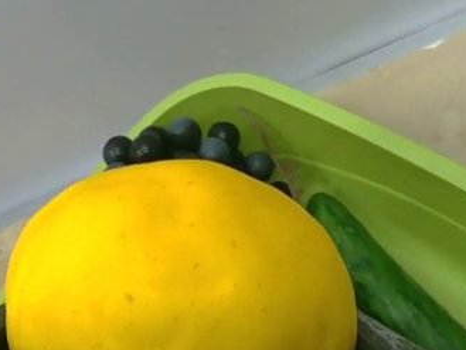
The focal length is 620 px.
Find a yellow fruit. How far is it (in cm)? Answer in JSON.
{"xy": [186, 301], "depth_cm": 9.7}
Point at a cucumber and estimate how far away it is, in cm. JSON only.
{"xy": [384, 279], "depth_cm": 26.2}
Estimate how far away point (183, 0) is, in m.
0.358
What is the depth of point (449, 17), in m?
0.375
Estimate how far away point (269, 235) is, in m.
0.108
